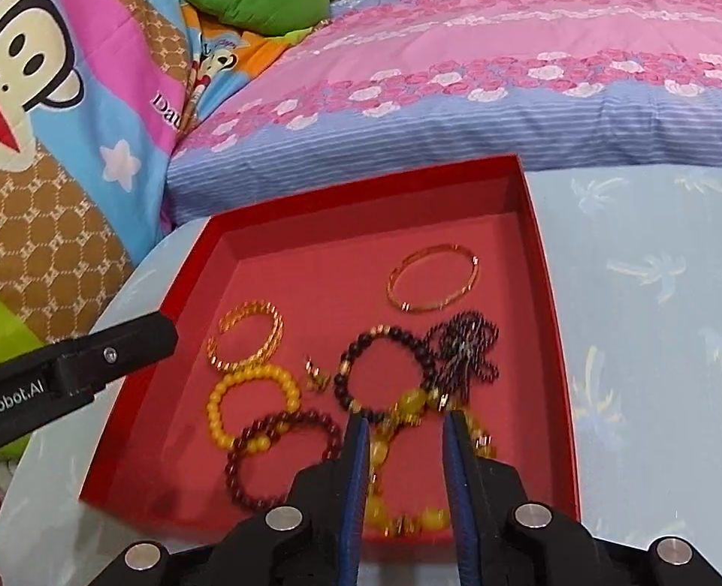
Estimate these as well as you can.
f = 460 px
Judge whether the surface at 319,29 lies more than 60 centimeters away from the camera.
Yes.

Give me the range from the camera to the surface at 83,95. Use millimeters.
The camera is 422 millimeters from the surface at 83,95.

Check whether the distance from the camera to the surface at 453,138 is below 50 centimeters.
Yes.

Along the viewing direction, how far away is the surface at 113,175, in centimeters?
Depth: 45.0 centimeters.

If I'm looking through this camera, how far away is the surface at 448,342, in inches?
It's roughly 9.8 inches from the lens.

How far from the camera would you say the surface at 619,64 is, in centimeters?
Looks like 38.8 centimeters.

